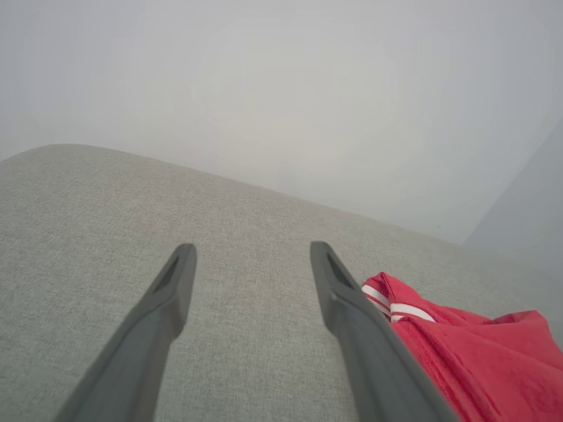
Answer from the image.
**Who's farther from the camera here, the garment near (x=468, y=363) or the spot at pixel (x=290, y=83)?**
spot at pixel (x=290, y=83)

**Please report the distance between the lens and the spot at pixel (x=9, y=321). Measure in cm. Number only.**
17.3

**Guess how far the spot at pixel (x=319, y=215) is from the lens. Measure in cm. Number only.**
37.6

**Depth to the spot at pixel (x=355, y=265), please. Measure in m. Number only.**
0.313

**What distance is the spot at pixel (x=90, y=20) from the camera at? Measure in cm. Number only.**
49.0

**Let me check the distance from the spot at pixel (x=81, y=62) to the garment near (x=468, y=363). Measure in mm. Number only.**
737

